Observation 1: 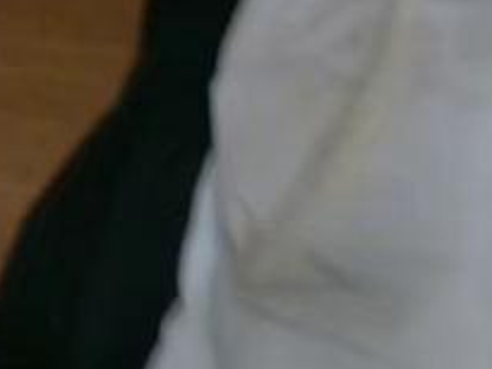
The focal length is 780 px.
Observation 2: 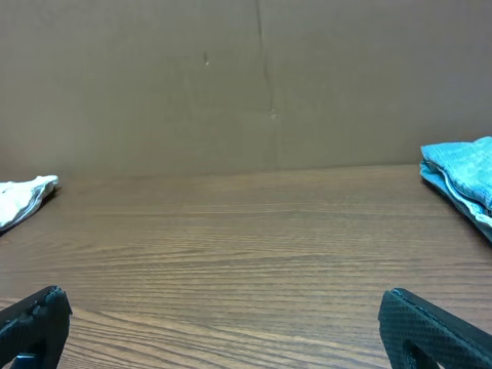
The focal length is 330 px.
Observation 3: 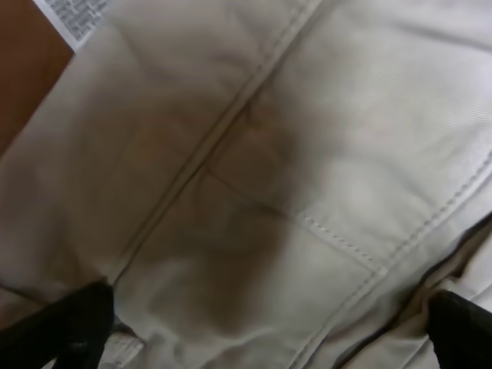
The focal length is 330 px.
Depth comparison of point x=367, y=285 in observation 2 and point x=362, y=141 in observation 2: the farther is point x=362, y=141 in observation 2.
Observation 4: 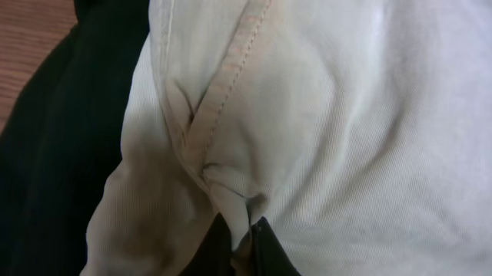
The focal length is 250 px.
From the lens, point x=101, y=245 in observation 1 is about 0.279 m away.
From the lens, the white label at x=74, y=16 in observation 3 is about 0.089 m away.
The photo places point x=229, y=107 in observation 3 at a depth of 0.090 m.
